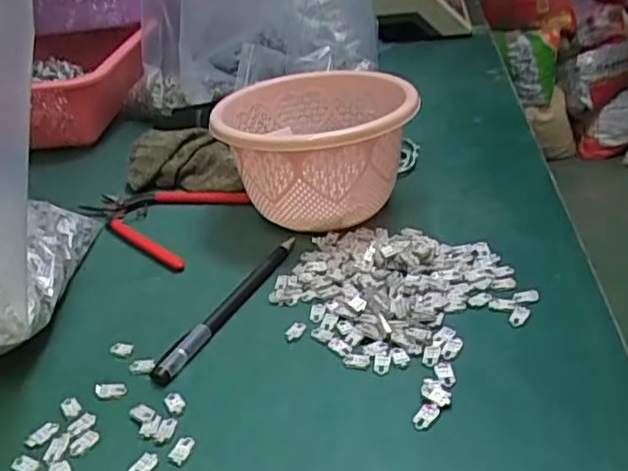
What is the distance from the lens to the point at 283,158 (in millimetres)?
419

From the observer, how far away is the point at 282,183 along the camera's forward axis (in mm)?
439

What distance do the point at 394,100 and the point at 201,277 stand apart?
208 mm

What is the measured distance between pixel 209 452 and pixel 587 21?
2.477 meters

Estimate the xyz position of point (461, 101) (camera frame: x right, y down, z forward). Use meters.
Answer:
(0.161, -0.146, 0.691)

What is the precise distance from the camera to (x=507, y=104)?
0.688 meters

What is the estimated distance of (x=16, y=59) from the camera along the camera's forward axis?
24.8 centimetres

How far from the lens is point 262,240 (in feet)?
1.561

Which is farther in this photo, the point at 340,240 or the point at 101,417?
the point at 340,240

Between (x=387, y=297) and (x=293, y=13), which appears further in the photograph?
(x=293, y=13)

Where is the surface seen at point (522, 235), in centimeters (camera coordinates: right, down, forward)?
(14.6, 0.0, 44.5)

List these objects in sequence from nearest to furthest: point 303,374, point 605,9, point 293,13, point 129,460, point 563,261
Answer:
point 129,460 < point 303,374 < point 563,261 < point 293,13 < point 605,9

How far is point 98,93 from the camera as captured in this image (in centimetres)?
64.2

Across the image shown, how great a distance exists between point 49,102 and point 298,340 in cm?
42.6

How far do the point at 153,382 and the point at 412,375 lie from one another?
14.0 cm

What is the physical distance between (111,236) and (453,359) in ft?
0.980

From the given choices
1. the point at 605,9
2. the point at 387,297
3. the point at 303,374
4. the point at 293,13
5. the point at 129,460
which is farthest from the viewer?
the point at 605,9

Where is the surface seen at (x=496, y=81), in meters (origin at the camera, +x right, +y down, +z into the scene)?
(0.220, -0.185, 0.764)

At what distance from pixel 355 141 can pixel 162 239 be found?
0.178 m

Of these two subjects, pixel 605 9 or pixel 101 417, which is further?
pixel 605 9

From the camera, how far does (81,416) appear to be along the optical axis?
327mm

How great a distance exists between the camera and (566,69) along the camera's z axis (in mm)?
2296

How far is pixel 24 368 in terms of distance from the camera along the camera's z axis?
36.8 cm
